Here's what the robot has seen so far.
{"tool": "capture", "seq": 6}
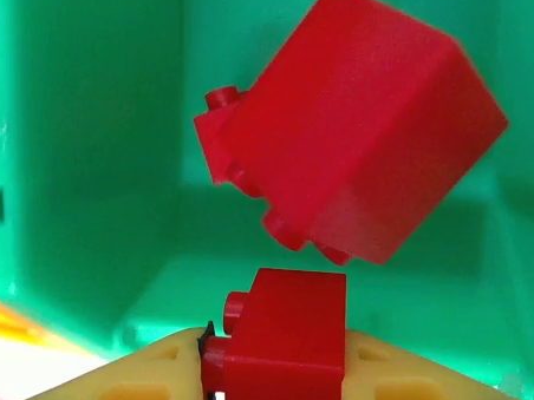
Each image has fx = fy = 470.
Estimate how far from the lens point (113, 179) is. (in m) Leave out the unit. 0.115
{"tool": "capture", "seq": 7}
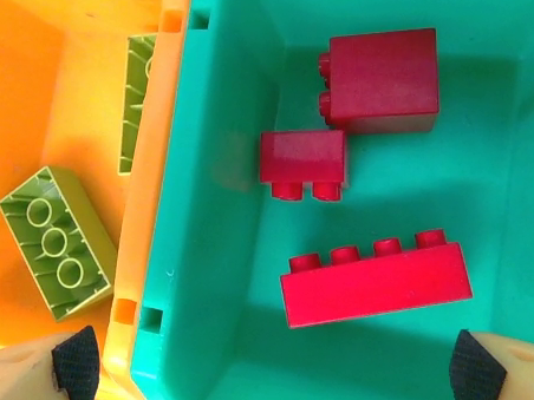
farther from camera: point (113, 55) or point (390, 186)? point (113, 55)
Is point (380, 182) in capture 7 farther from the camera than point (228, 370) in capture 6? yes
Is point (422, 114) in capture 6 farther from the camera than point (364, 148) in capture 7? no
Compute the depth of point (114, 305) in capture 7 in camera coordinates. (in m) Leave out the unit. 0.139
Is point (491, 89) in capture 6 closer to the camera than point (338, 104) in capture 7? yes
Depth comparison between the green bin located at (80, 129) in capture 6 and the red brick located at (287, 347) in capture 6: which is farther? green bin
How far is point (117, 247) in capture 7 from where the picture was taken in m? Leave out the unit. 0.221
